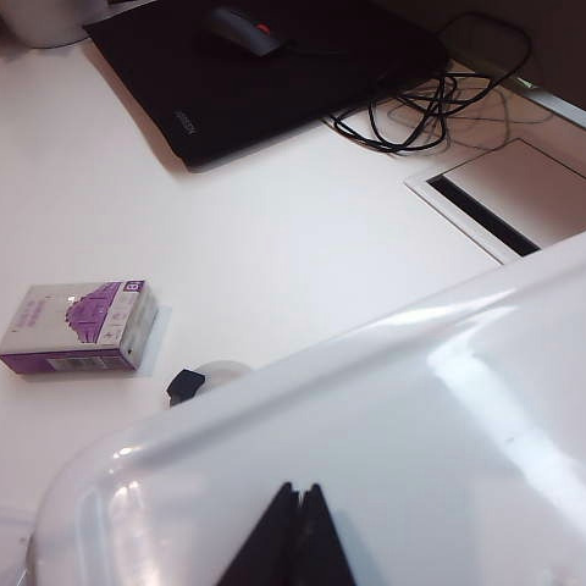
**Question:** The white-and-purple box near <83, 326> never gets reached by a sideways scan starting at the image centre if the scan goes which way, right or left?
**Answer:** right

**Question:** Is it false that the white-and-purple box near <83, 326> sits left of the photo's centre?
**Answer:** no

